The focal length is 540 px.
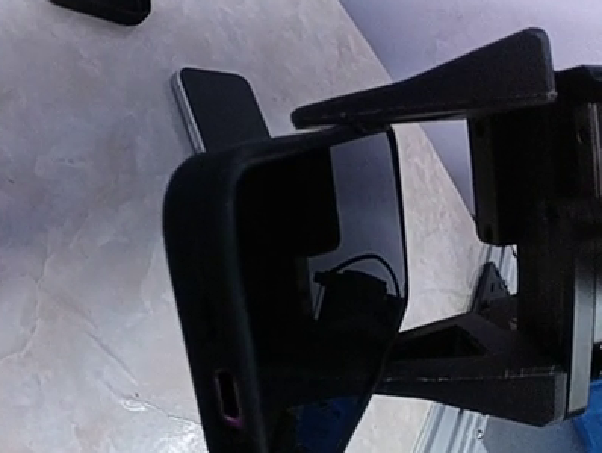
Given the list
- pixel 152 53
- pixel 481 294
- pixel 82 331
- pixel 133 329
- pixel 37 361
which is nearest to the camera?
pixel 37 361

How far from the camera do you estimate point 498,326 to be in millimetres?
193

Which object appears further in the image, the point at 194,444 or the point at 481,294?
the point at 481,294

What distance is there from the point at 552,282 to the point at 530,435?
1.714 feet

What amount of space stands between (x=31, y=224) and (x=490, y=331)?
0.203 m

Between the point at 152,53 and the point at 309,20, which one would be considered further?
the point at 309,20

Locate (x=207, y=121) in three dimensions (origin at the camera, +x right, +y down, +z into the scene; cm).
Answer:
(-5.9, -6.7, 33.4)

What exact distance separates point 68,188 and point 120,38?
0.118 m

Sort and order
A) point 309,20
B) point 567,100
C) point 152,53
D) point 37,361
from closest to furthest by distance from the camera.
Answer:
point 567,100 → point 37,361 → point 152,53 → point 309,20

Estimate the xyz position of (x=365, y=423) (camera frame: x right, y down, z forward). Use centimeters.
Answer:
(4.7, 13.7, 35.7)

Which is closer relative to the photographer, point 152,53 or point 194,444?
point 194,444

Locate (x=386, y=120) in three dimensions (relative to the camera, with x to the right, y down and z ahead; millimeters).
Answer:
(25, -31, 152)

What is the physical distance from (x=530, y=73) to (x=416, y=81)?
0.033 m

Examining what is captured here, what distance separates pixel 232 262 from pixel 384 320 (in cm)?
10.7

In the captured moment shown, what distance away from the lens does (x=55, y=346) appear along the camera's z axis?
216 mm

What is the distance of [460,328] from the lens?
0.636ft

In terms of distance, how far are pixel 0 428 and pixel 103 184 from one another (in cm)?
13.5

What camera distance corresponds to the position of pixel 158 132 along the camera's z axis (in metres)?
0.307

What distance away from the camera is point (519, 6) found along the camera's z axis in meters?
0.579

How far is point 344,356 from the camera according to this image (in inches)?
5.43

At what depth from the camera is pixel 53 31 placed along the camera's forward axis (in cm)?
27.3

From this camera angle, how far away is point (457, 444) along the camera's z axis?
44.4 centimetres

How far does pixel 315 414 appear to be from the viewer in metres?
0.116
